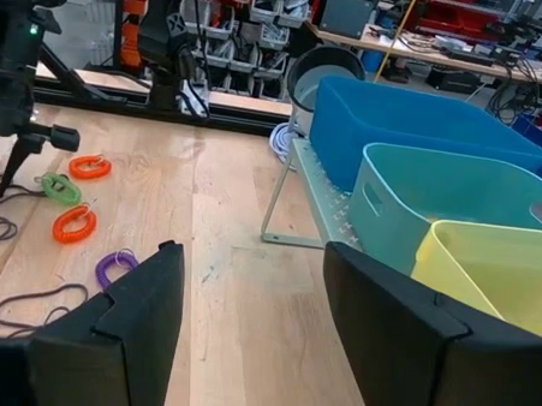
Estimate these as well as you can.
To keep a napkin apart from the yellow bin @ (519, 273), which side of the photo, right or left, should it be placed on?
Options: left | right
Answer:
left
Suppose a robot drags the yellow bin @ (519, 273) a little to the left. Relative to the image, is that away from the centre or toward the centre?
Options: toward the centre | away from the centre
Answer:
toward the centre
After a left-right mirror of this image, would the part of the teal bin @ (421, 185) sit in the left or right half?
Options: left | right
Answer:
left
